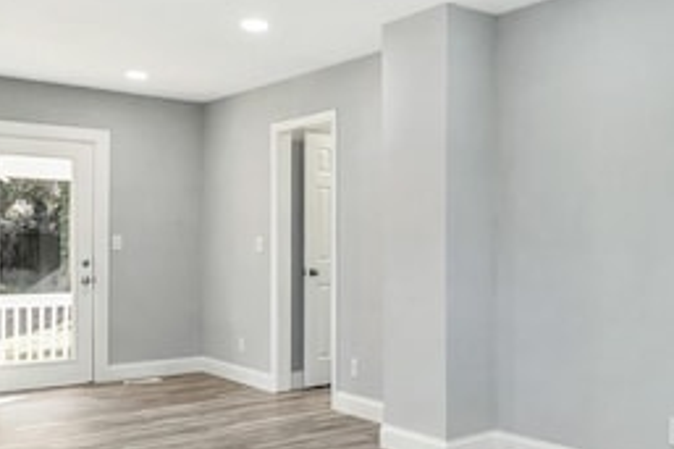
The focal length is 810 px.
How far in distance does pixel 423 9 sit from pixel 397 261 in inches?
56.6

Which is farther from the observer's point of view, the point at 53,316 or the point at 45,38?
the point at 53,316

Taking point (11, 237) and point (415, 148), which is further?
point (11, 237)

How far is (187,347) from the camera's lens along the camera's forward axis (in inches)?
307

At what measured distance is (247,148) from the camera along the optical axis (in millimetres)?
7236

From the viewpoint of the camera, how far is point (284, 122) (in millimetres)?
6729

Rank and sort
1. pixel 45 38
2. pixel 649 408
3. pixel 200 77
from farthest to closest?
pixel 200 77 → pixel 45 38 → pixel 649 408

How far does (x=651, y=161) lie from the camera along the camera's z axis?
3.76 metres

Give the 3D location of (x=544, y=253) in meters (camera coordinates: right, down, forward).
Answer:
(1.14, 0.16, 4.30)

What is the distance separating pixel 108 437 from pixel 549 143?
3.29 m

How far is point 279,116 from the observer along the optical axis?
22.4 feet

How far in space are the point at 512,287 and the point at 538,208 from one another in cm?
47

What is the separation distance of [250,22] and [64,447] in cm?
279

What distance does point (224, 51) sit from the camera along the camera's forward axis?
584 centimetres

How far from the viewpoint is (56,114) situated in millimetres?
7199

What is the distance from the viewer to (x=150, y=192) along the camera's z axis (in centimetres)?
765

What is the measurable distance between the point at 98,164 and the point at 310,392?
107 inches

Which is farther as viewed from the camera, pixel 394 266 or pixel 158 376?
pixel 158 376

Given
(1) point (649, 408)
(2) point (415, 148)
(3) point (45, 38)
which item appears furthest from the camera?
(3) point (45, 38)

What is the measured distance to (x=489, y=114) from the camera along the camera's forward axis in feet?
15.2

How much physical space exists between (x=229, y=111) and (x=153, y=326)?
2.08 metres

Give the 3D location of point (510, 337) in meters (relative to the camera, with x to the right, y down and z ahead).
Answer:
(0.99, 0.65, 4.49)

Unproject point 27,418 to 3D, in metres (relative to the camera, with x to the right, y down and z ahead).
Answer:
(-2.13, 1.37, 5.86)
